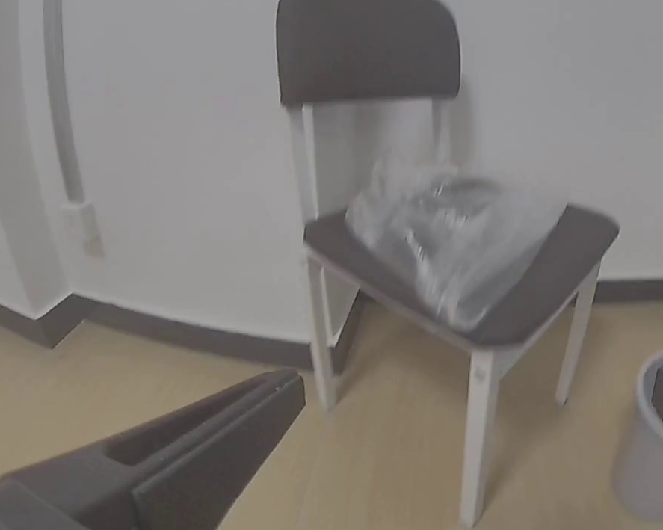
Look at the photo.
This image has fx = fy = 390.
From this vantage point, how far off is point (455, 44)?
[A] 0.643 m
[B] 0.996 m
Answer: [A]
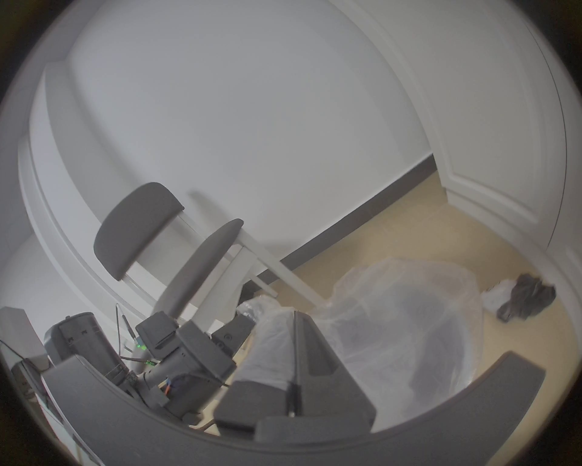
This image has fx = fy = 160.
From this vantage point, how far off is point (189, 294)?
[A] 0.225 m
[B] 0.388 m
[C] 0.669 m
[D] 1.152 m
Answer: [A]
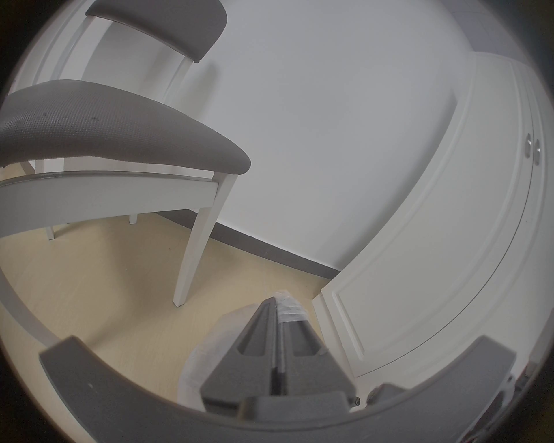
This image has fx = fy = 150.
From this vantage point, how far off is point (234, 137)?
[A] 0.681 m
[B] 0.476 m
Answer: [B]
